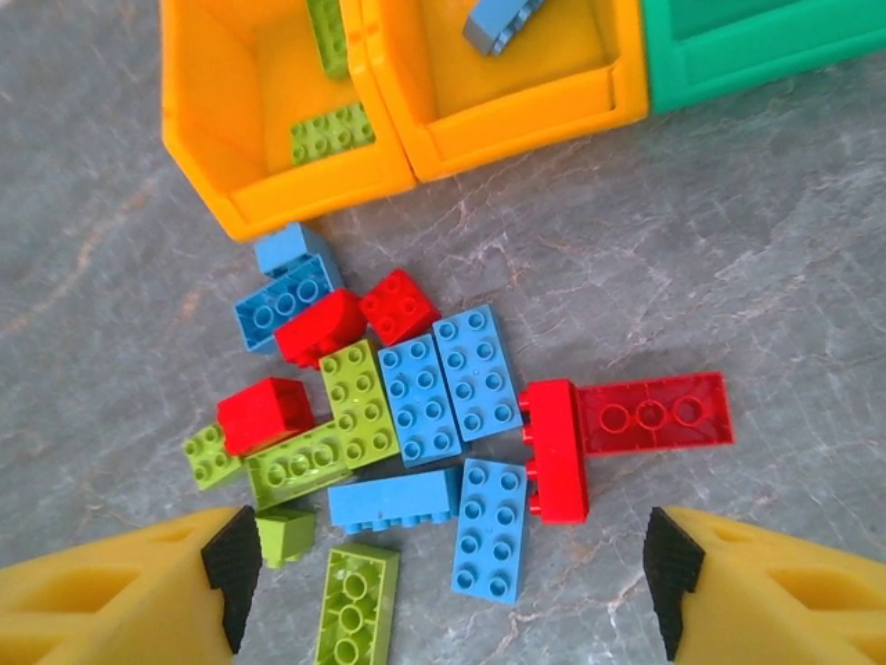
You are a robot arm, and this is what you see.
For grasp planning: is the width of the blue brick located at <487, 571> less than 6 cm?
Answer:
Yes.
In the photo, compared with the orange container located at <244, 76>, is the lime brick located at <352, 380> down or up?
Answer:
Down.
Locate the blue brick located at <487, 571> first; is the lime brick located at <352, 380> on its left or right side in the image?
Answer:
Left.
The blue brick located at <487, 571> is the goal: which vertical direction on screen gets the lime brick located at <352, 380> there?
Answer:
Down.
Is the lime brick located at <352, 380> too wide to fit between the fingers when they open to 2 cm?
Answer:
Yes.
